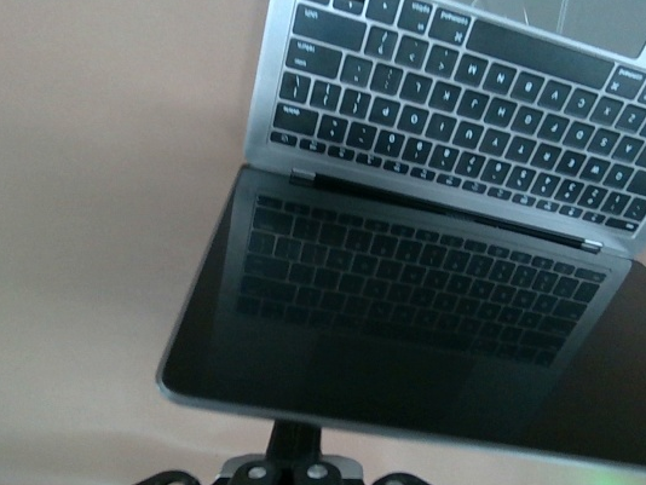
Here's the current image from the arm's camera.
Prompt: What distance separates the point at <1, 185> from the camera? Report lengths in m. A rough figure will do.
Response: 0.31 metres

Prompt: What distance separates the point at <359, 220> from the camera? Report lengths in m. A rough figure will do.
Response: 0.28 metres

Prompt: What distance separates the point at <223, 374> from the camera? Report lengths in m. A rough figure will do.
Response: 0.14 metres

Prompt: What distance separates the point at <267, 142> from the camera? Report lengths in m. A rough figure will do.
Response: 0.30 metres

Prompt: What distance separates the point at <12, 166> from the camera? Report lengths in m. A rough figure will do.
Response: 0.31 metres

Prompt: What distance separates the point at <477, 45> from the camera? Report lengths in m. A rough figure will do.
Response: 0.28 metres

